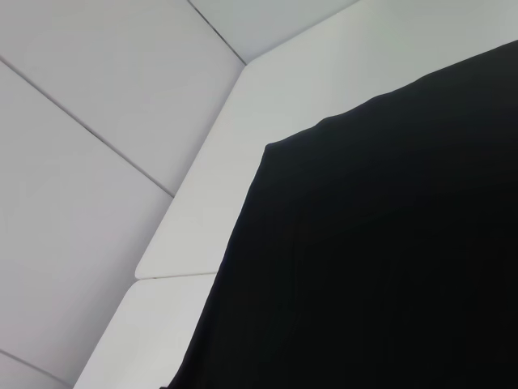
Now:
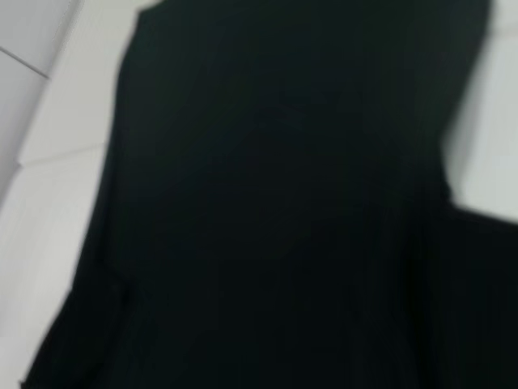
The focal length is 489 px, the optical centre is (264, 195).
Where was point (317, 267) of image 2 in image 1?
out of view
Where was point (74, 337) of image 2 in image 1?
out of view
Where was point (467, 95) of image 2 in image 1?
out of view
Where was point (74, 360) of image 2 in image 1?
out of view
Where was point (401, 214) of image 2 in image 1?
out of view
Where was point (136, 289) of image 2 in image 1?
out of view
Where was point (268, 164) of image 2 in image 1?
[410, 328]
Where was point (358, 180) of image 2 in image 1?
out of view
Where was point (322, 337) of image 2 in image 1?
out of view
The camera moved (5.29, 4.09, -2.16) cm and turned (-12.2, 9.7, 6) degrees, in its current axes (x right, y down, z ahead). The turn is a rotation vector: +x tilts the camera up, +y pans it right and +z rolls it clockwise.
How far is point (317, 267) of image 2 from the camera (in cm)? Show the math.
Same point in image 1: out of view, so can't triangulate
Estimated depth ≈ 38.8 cm
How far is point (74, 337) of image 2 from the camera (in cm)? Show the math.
Same point in image 1: out of view, so can't triangulate
Estimated depth ≈ 53.7 cm
